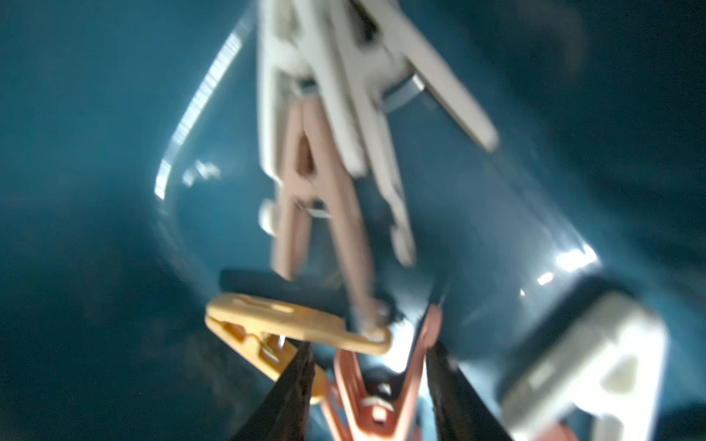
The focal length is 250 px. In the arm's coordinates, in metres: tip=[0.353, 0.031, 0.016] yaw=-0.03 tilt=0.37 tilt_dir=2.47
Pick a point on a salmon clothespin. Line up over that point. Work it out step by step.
Salmon clothespin: pixel (367, 408)
Where the gripper would land: (366, 355)
Gap right in the picture: about 0.003 m
Gap up in the picture: about -0.018 m
Picture right, in the arm's axes = (cos(yaw), sin(yaw)) = (cos(-0.03), sin(-0.03)) = (1.000, -0.030)
Picture up, in the arm's axes = (-sin(yaw), cos(yaw)) = (0.030, 1.000)
Move = gap right * picture right + gap up * picture up = 0.003 * (1.000, -0.030) + (-0.018) * (0.030, 1.000) = (0.002, -0.018) m
Goal = tip + move = (0.353, 0.031) + (0.002, -0.018) = (0.355, 0.013) m
Length of the move = sqrt(0.002^2 + (-0.018)^2) = 0.018 m
Lined up before the move (within 0.02 m)? 0.018 < 0.02, so yes
